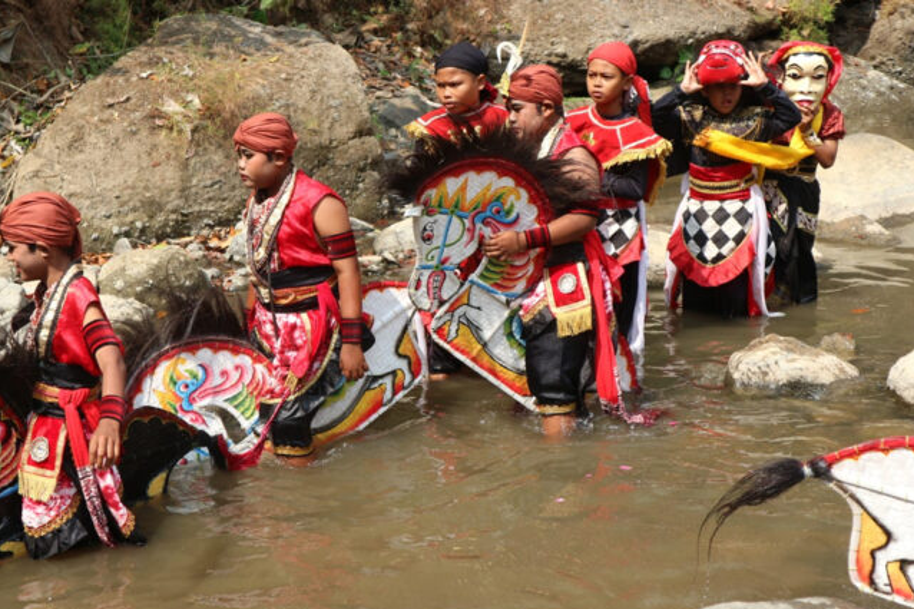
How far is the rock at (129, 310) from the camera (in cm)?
700.6
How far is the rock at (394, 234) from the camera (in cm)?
914.1
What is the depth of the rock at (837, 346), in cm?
652.3
